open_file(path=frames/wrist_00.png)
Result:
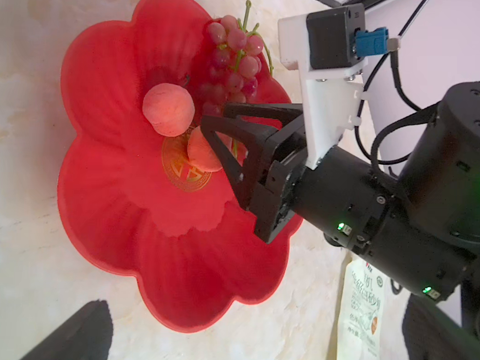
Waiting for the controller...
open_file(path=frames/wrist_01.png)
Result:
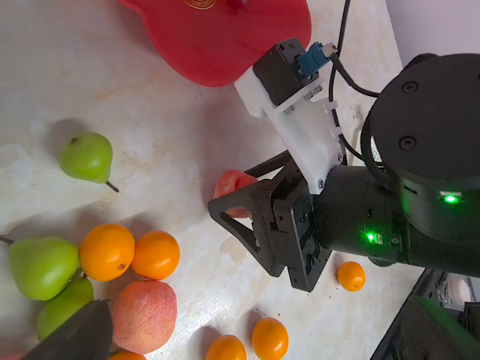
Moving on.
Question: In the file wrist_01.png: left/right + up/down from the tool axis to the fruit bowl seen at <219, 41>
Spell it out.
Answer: left by thirty-two millimetres; up by thirty-two millimetres

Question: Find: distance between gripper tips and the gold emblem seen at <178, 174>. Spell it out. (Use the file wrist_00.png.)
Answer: two hundred three millimetres

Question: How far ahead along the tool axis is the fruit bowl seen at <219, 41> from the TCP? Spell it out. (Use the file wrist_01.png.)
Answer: two hundred sixty-seven millimetres

